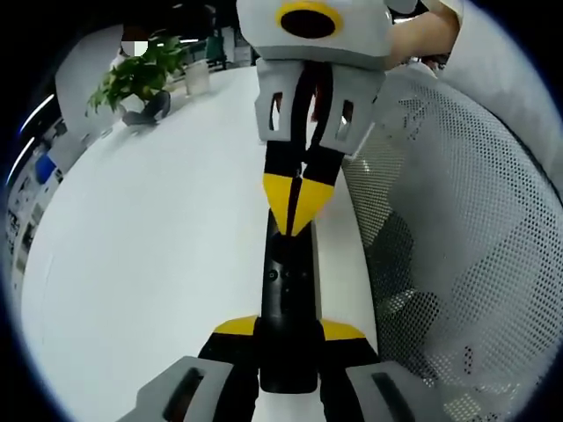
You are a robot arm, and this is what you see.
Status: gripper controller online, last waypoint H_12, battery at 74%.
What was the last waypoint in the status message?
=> H_12
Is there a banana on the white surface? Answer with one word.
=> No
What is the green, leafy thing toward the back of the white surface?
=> It is a plant.
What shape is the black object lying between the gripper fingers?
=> It is a long, narrow bar shape.
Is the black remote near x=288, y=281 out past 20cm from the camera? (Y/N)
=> N
